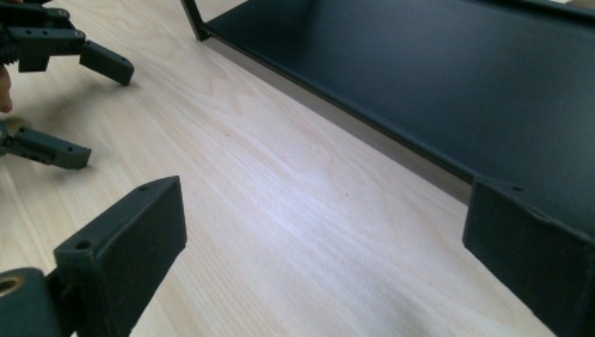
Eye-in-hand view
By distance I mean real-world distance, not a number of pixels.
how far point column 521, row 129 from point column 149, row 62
approx. 29.1 cm
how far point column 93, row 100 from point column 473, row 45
approx. 30.1 cm
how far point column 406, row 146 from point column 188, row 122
approx. 14.8 cm
